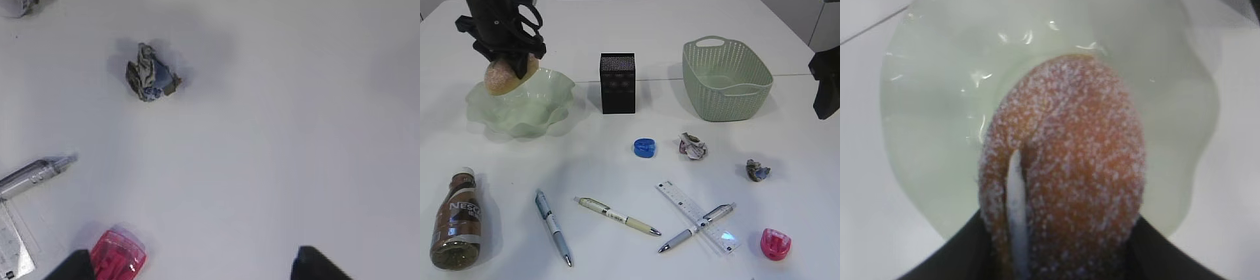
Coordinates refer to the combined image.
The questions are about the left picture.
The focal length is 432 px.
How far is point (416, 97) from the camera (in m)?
0.329
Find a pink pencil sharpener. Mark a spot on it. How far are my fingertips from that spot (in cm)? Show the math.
Where the fingertips would meet: at (190, 260), depth ~ 12.1 cm
Pink pencil sharpener: at (118, 262), depth ~ 31.1 cm
Ahead = object depth - fingertip depth = 31.1 - 12.1 = 19.0 cm
Right of the fingertips ~ -5.4 cm
Down from the fingertips ~ 4.2 cm
Straight-line distance = sqrt(ahead**2 + right**2 + down**2) = sqrt(19.0**2 + (-5.4)**2 + 4.2**2) = 20.2 cm
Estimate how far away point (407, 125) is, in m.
0.330
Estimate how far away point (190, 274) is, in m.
0.329
